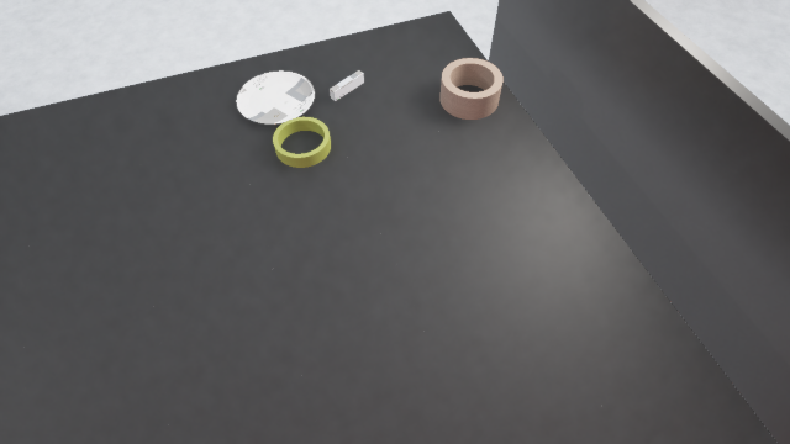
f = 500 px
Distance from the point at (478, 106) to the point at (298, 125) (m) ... 0.306
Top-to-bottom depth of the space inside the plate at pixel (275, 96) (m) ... 0.007
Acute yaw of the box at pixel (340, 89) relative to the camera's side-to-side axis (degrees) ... 45
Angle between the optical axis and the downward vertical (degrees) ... 35
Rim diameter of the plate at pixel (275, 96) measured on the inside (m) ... 0.132
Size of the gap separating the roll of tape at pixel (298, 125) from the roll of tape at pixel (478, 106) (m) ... 0.209
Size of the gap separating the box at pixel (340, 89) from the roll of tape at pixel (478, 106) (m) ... 0.143
